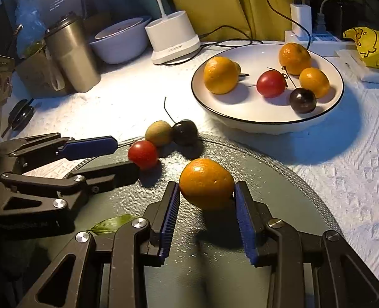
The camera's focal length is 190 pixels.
**Assess if the white bowl at pixel (121, 44) is at a larger distance from the camera than the white plate at pixel (261, 110).
A: Yes
B: No**
A: Yes

**How far into the scene is the steel tumbler at pixel (71, 55), counting from the camera?
A: 66.8 cm
B: 43.7 cm
C: 28.6 cm**
C: 28.6 cm

**The surface at (56, 36) or the surface at (191, 211): which one is farther away from the camera?
A: the surface at (191, 211)
B: the surface at (56, 36)**
B: the surface at (56, 36)

**Please tell me the depth of the grey round mat at pixel (272, 188) as seen from the camera.
A: 28.5 cm
B: 13.7 cm
C: 59.5 cm**
B: 13.7 cm

